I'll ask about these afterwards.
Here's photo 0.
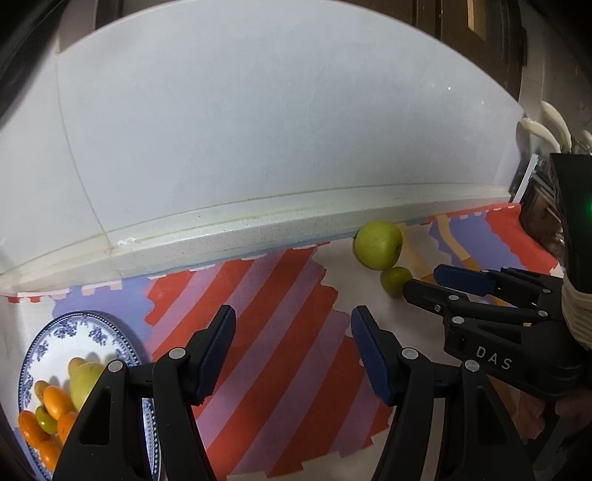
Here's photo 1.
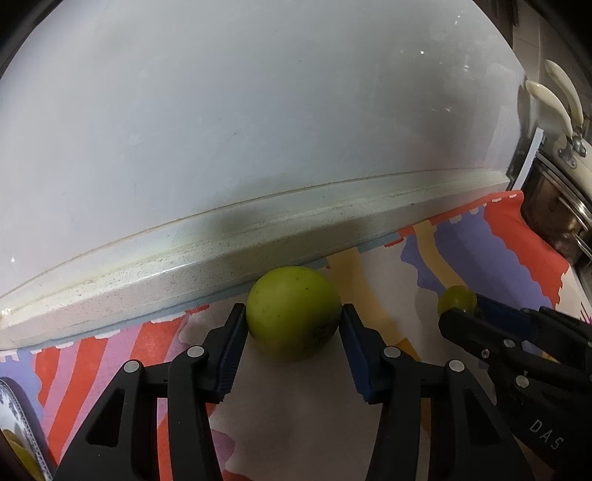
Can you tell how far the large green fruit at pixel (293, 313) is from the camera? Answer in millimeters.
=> 95 mm
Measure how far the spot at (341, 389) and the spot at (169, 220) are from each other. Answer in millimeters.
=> 131 mm
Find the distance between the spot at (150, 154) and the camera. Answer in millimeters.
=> 79 mm
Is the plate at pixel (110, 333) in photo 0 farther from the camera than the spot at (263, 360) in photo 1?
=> Yes
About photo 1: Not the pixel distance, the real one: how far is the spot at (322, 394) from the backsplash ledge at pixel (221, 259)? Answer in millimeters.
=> 93 mm
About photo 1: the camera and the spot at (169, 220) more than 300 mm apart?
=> No
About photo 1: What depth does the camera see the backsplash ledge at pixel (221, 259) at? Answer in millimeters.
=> 120 mm
